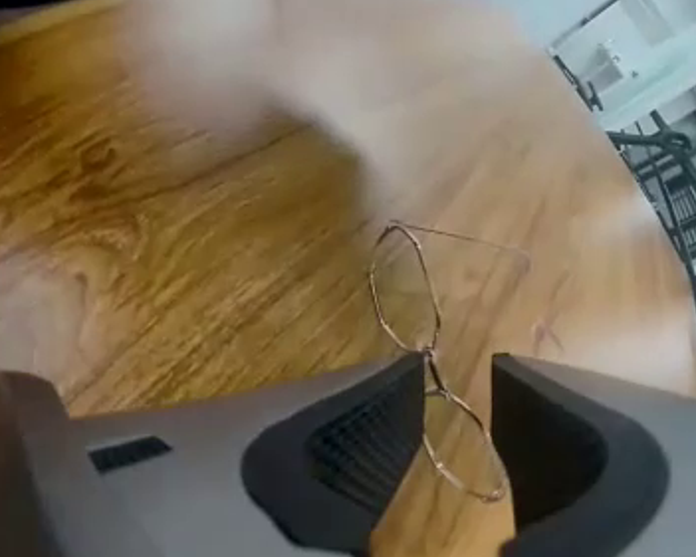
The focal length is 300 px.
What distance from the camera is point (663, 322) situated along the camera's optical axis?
1.061 feet

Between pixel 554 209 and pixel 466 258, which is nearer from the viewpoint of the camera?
pixel 466 258

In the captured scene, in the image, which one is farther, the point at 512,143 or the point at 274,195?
the point at 512,143

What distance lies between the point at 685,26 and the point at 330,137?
18.017 feet

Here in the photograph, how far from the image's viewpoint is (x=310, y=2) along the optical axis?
0.598ft

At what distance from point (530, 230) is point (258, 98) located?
8.87 inches

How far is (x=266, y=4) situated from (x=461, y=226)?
0.21 m

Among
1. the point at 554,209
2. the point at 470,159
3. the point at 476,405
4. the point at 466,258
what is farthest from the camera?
the point at 554,209

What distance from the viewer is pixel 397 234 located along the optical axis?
0.541 feet

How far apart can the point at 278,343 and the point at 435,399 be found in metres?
0.08

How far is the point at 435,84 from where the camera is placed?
219mm

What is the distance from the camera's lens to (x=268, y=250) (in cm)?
13.6

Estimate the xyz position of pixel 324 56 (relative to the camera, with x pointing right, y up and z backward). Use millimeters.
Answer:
(-26, 146, -175)

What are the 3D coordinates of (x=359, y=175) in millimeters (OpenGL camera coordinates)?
(5, 57, -165)

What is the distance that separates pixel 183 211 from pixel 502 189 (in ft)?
0.73

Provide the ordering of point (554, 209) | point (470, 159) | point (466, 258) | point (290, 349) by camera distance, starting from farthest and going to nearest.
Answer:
point (554, 209) > point (470, 159) > point (466, 258) > point (290, 349)

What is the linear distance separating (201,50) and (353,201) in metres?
0.12

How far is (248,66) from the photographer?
0.15 metres

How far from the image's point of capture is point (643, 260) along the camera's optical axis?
349mm

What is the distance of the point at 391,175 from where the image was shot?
0.17m

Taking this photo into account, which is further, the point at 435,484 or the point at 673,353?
the point at 673,353

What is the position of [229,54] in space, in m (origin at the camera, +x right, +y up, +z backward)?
(-0.077, 0.119, -0.147)

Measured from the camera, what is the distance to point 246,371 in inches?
4.80
